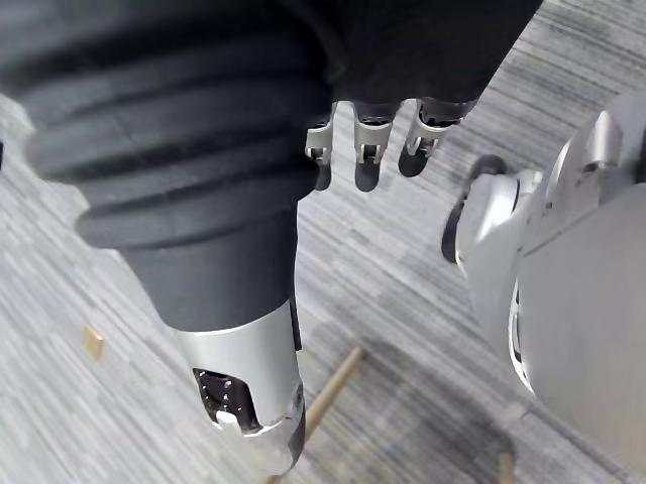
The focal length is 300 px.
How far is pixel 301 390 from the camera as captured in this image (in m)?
0.081

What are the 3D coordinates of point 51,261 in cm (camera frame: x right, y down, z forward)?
(-98.2, 3.7, 114.0)

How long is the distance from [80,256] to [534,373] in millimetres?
1294

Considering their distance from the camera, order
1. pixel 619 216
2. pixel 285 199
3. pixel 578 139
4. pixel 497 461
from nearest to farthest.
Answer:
pixel 285 199 → pixel 619 216 → pixel 578 139 → pixel 497 461

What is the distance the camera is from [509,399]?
1.891 ft

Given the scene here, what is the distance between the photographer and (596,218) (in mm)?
120

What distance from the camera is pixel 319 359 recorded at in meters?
0.731

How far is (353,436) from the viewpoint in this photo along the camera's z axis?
0.721m

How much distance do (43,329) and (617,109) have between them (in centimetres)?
170.6

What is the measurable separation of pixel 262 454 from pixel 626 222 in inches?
5.44

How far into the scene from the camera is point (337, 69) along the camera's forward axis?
0.064 meters

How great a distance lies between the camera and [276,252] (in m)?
0.063

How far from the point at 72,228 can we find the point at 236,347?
51.03 inches

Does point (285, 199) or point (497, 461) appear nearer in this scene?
point (285, 199)

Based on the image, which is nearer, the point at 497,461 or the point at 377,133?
the point at 377,133

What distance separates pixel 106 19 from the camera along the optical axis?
1.49 inches

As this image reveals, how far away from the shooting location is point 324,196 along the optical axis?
0.665 meters

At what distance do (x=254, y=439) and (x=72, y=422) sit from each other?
1.676 m

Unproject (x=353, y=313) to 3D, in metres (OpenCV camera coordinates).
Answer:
(0.087, 0.136, 0.679)

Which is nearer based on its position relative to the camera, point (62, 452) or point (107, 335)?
point (107, 335)

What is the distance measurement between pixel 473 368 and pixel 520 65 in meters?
0.540

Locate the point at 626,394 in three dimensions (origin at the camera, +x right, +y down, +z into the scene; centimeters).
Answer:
(10.3, 4.7, 9.8)

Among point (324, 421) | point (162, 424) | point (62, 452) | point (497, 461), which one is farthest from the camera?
point (62, 452)
